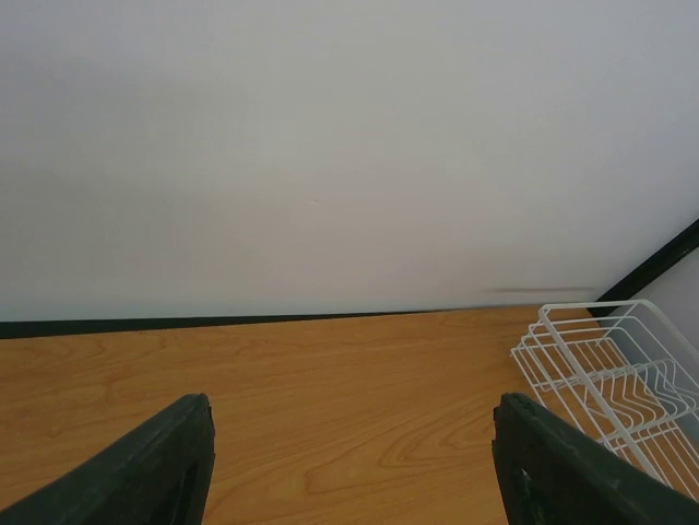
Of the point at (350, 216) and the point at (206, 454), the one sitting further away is the point at (350, 216).
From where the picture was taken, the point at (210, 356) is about 49.0 centimetres away.
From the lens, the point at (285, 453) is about 44.8 centimetres away.
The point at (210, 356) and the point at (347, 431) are 18.1 centimetres apart.
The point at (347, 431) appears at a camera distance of 49.2 centimetres.
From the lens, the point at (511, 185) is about 52.1 centimetres away.
